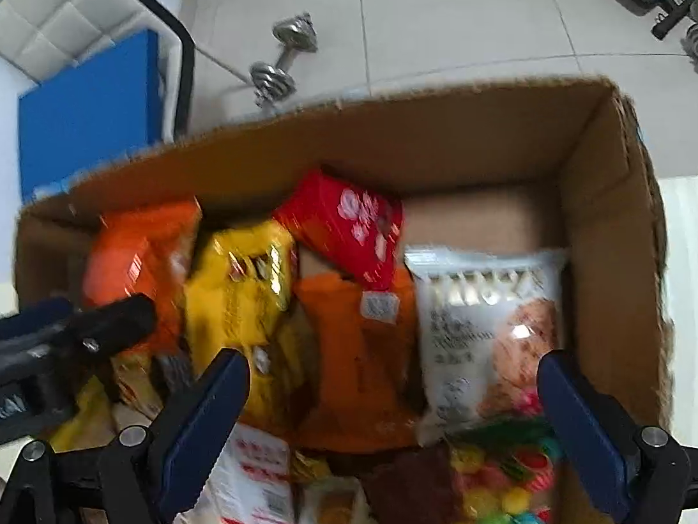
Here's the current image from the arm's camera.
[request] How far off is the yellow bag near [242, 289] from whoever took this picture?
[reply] Roughly 0.199 m
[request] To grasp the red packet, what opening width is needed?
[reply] Roughly 0.042 m
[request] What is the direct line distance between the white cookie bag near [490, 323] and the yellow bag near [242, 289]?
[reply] Roughly 0.129 m
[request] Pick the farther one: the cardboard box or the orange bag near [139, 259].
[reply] The orange bag
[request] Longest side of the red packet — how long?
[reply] Roughly 0.060 m
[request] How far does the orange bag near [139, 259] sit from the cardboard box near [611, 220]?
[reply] Roughly 0.212 m
